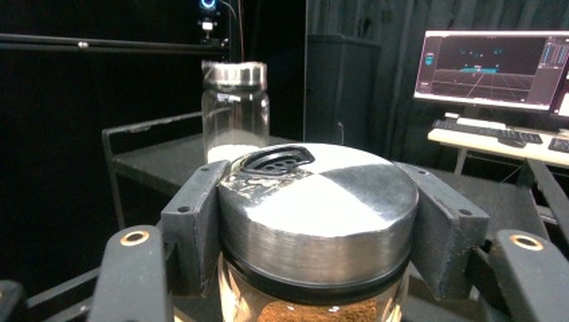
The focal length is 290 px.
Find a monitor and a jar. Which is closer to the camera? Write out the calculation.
Monitor: at (485, 69), depth: about 140.1 cm
Jar: at (234, 97), depth: about 22.4 cm
Compare the depths: 22.4 < 140.1
Closer: jar
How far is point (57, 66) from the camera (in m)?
0.87
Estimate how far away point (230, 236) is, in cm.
7.5
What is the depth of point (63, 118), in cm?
92.2
